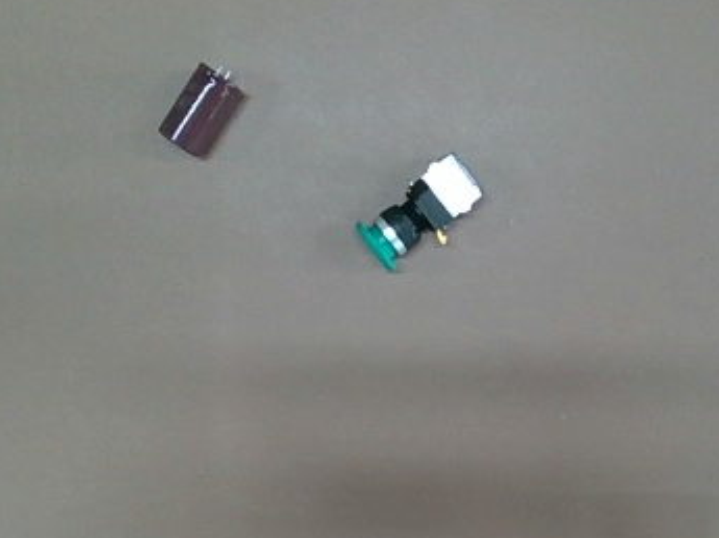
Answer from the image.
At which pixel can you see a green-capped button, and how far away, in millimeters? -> (x=417, y=217), 507 mm
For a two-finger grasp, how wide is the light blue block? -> no light blue block in view
